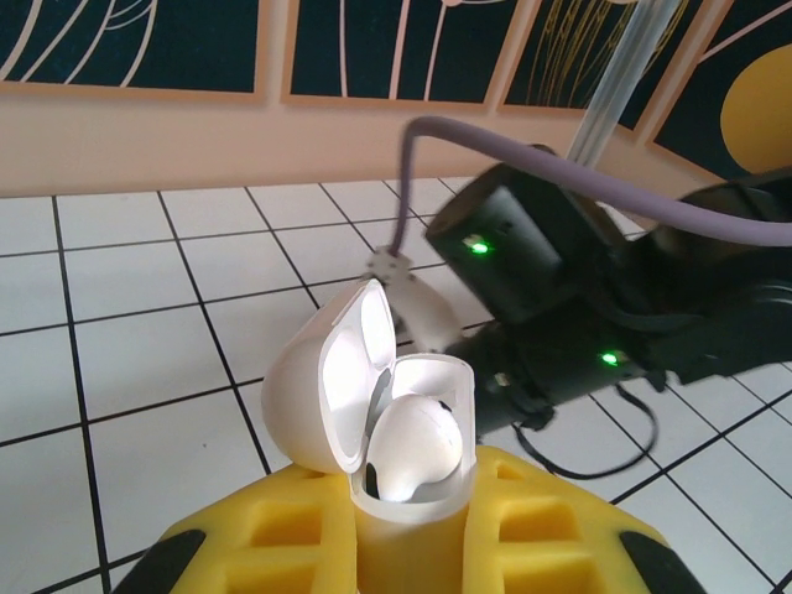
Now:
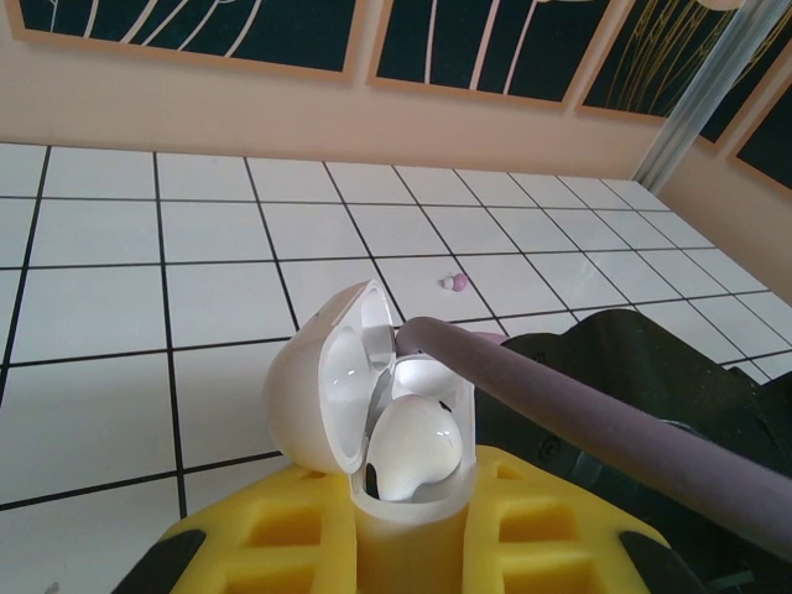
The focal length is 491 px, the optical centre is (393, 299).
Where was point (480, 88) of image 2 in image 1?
[400, 97]
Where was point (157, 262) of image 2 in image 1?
[64, 323]
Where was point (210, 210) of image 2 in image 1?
[123, 255]
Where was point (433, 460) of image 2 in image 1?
moved
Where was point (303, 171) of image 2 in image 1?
[224, 200]
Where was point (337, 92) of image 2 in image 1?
[250, 113]
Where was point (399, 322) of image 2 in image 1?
hidden
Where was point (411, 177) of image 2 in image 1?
[340, 194]
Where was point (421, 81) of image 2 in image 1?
[338, 94]
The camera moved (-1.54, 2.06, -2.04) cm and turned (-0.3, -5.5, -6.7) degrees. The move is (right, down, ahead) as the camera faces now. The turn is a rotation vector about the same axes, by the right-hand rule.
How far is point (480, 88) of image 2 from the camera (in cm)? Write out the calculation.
In image 1: (400, 97)
Lens distortion: small
Corrected for the turn = (400, 97) rotated by (0.3, 5.5, 6.7) degrees = (471, 97)
Disparity in x = 471 − 480 = -9 px, too small to triangulate
Estimated depth ≈ 66.3 cm
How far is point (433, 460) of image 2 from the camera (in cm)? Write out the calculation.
In image 1: it moved, so can't triangulate
Estimated depth ≈ 7.6 cm
